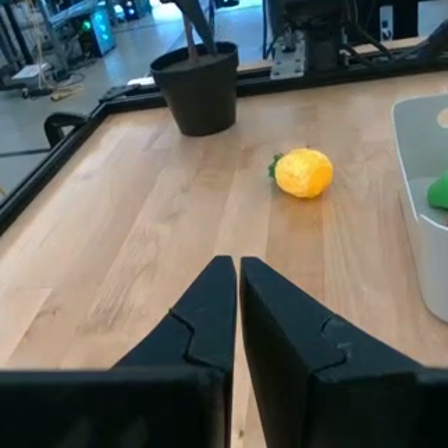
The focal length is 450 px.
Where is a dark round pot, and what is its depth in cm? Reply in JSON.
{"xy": [196, 84], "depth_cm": 56.6}
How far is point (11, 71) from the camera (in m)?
4.51
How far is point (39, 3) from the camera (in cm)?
416.5
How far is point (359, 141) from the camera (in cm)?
51.1
